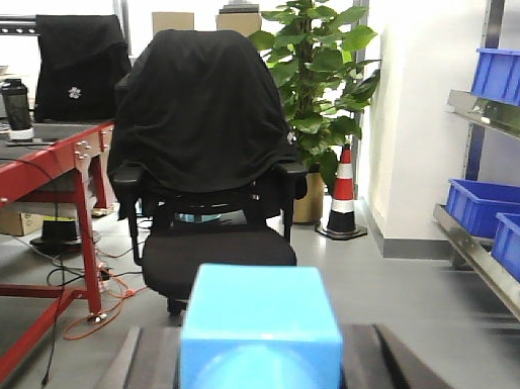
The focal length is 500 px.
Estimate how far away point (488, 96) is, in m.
1.807
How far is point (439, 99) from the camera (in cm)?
230.4
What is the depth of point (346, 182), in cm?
282.2
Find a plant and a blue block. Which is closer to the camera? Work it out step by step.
Plant: at (315, 60), depth ~ 263.3 cm
Blue block: at (260, 354), depth ~ 8.4 cm
Compare the depths: 8.4 < 263.3
Closer to the camera: blue block
